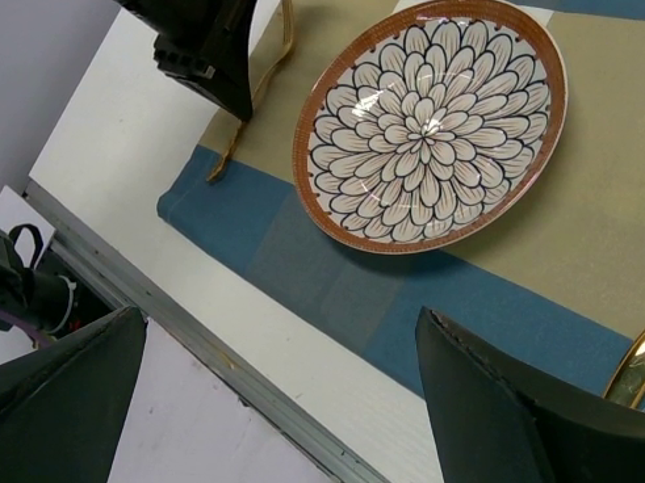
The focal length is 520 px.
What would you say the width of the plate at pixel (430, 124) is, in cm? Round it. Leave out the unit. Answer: 20
